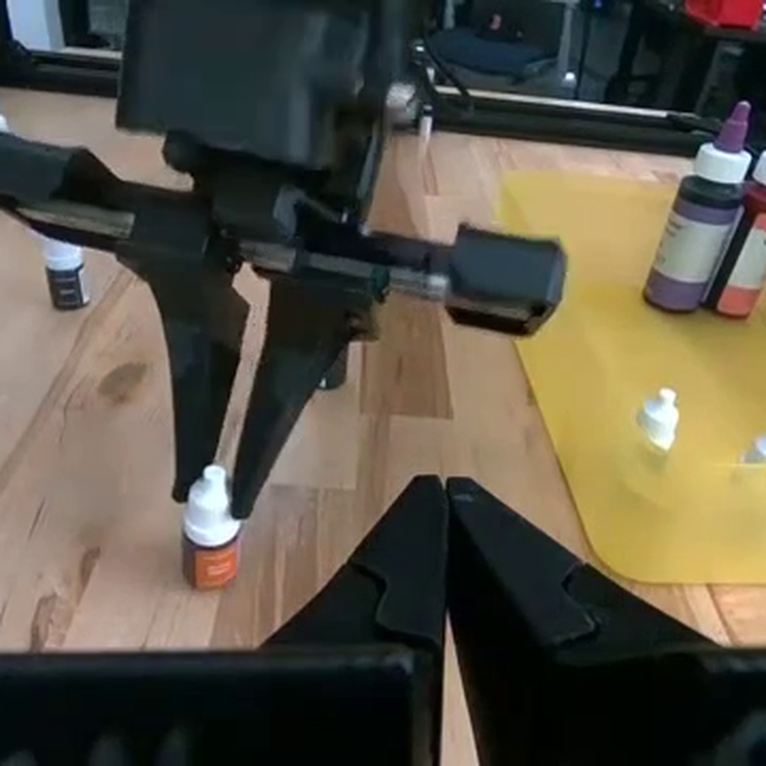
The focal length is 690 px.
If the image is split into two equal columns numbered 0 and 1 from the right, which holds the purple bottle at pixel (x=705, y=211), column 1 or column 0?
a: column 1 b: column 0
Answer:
b: column 0
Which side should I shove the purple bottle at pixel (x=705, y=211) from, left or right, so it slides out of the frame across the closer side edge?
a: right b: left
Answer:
b: left
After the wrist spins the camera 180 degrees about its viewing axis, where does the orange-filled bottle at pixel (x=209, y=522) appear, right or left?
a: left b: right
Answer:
b: right
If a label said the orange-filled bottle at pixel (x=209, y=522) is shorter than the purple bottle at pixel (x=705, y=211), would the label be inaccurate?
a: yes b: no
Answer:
b: no
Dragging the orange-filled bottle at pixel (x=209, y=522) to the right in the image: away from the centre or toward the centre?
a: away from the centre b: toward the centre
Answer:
b: toward the centre
